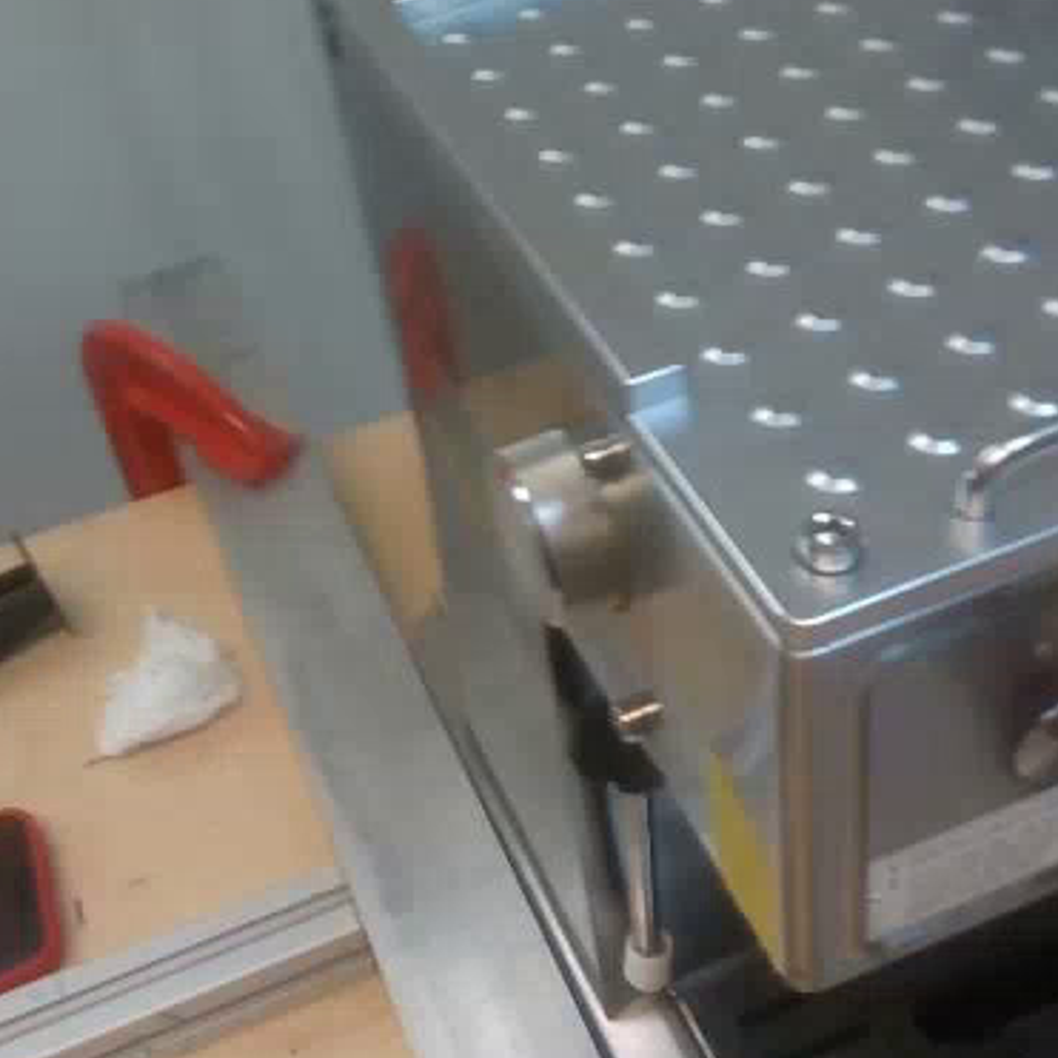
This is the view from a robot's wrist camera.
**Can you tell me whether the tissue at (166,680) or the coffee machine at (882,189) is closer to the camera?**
coffee machine

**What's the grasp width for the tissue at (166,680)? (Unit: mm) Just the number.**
48

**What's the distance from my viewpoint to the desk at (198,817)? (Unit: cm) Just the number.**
64.7

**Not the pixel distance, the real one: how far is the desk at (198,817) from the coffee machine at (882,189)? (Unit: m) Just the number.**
0.413

